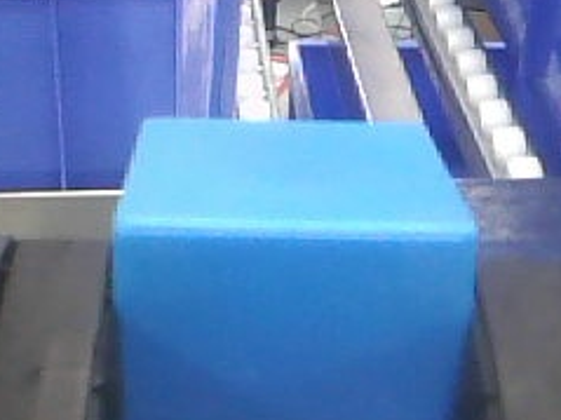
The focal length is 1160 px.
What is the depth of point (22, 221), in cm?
66.3
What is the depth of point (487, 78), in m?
0.843
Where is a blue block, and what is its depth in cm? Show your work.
Location: (296, 259)
Endpoints: (123, 329), (468, 329)
Span in pixels = 468 - 123 = 345 px
True span ≈ 3.2 cm
Distance from the camera = focal length * true span / span in pixels = 1160 * 3.2 / 345 = 10.8 cm
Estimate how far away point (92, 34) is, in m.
0.618
